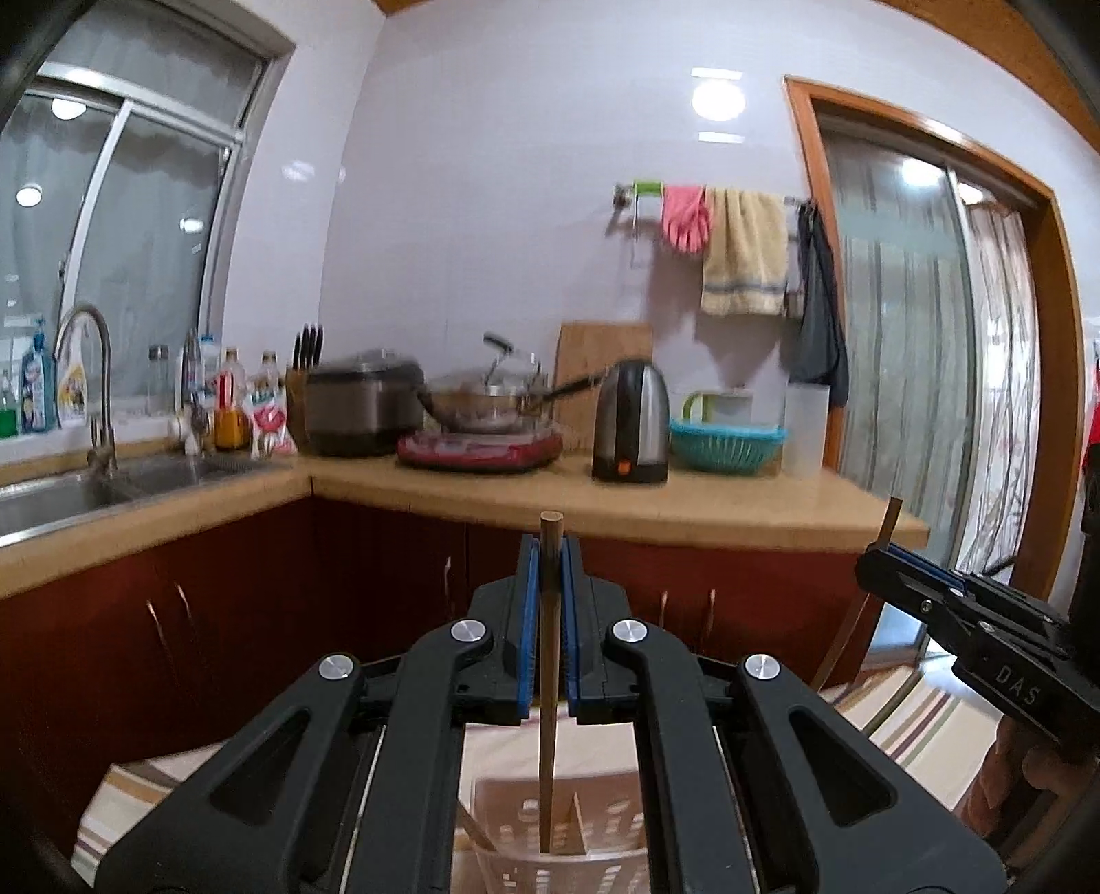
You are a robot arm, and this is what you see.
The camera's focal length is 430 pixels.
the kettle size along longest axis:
22 centimetres.
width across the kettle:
14 centimetres.
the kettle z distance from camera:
73 centimetres.
